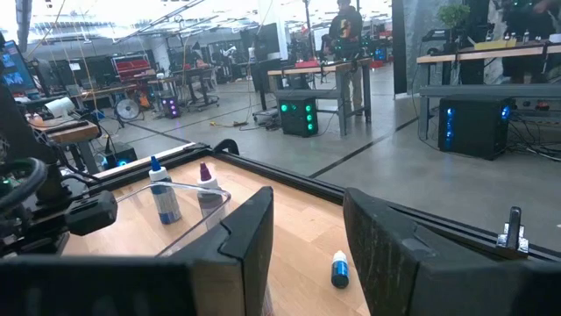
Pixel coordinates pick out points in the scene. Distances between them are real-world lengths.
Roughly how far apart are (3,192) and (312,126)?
341.3 cm

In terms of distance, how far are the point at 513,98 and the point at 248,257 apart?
2.760m

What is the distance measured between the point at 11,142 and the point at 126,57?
193.32 inches

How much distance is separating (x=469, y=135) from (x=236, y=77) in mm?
4044

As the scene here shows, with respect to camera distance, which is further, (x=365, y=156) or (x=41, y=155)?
(x=365, y=156)

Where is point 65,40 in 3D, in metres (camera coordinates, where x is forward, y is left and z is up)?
(4.290, 3.292, 1.772)

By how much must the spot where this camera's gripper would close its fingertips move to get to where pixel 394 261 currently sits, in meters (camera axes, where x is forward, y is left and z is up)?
(-0.041, -0.017, -0.007)

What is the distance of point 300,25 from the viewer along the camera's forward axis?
423.1cm

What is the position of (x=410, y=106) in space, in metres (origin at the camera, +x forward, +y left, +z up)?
(4.121, -1.925, 0.727)

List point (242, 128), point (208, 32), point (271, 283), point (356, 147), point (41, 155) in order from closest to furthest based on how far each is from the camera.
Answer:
point (271, 283) < point (41, 155) < point (356, 147) < point (242, 128) < point (208, 32)

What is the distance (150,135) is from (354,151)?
3269mm

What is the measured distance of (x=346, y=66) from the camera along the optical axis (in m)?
3.184

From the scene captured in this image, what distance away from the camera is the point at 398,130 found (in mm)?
3270

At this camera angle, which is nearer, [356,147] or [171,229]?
[171,229]

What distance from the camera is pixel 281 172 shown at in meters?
0.587

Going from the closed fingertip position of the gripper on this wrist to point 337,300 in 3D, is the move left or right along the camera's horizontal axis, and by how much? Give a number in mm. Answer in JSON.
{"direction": "right", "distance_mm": 48}

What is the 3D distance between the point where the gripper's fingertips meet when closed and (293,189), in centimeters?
42.9

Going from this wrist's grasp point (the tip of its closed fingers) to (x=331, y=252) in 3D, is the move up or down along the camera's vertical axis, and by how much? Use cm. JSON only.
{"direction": "down", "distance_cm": 10.2}

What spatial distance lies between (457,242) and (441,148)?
2549 mm

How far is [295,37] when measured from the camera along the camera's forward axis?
159.01 inches

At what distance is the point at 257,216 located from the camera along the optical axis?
78 mm

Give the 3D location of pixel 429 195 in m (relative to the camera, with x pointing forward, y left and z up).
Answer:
(1.951, -1.047, -0.271)

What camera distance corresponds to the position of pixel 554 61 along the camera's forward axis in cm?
209.4

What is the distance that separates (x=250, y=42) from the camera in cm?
484.4

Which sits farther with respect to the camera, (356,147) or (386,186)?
(356,147)

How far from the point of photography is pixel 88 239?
478 millimetres

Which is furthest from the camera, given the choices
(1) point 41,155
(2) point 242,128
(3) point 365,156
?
(2) point 242,128
